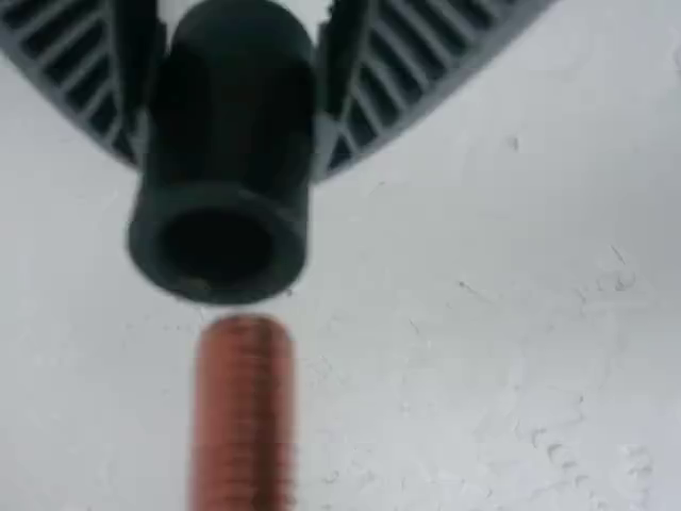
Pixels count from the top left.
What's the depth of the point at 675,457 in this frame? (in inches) 8.2 in
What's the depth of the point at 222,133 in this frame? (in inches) 2.4 in
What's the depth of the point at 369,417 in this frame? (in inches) 7.9 in
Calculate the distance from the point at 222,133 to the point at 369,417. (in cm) 16.6 cm
